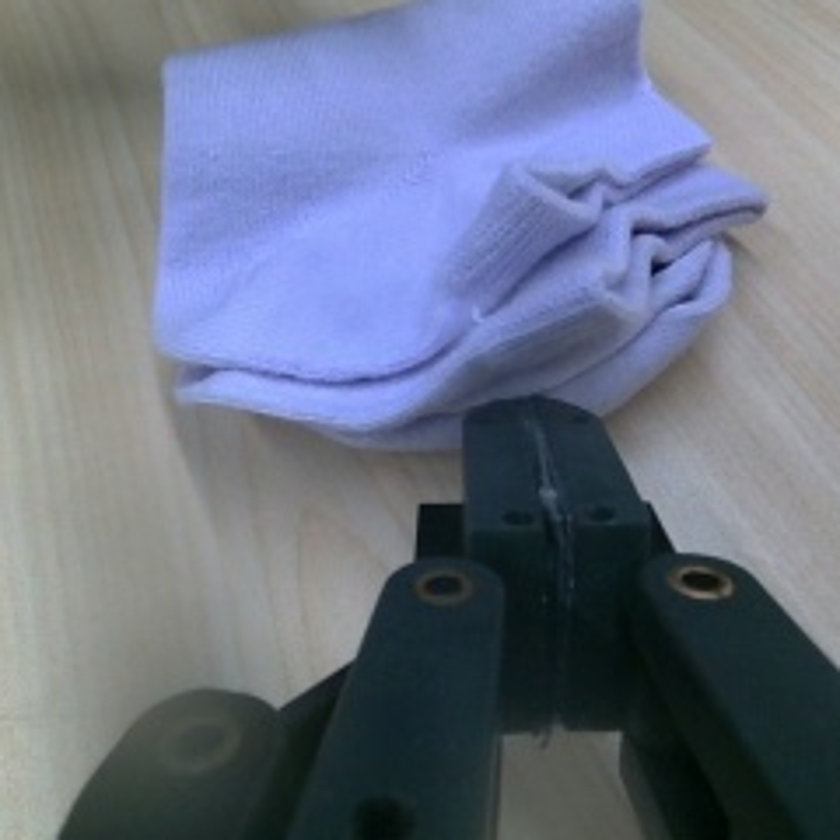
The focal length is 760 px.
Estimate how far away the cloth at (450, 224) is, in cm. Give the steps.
Physical size: about 8.6 cm
Endpoints: (162, 224), (733, 224)
Size in the image = 733 - 162 = 571 px
Distance = focal length * physical size / size in the image = 760 * 8.6 / 571 = 11.4 cm
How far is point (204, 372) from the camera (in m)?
0.12
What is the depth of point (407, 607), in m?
0.07
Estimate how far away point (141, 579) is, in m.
0.12
